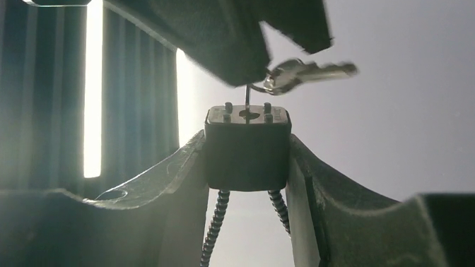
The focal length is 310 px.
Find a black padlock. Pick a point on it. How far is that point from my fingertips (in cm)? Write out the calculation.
Where the fingertips would meet: at (246, 136), depth ≈ 14.9 cm
Black padlock: at (247, 134), depth ≈ 11.6 cm
Ahead = object depth − fingertip depth = 11.6 − 14.9 = -3.3 cm
Right of the fingertips ≈ 0.1 cm
Down from the fingertips ≈ -0.5 cm
Straight-line distance = √(ahead² + right² + down²) = √((-3.3)² + 0.1² + (-0.5)²) = 3.3 cm
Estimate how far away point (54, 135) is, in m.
1.77
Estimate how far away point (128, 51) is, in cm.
229.1
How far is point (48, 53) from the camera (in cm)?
178.5
